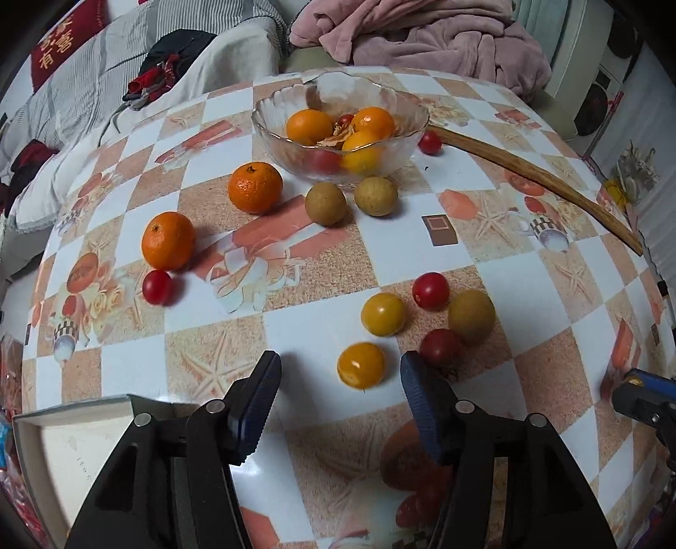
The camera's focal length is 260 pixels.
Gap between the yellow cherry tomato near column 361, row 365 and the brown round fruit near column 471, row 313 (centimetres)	3.6
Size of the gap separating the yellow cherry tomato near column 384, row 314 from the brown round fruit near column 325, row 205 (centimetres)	5.6
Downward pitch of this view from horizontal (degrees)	62
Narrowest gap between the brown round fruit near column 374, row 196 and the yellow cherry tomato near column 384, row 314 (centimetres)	5.6
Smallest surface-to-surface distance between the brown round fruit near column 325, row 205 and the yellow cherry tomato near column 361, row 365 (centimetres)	7.6
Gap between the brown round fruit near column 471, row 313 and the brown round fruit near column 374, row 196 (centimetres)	6.7
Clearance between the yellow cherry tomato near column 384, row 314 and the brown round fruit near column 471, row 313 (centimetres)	2.2
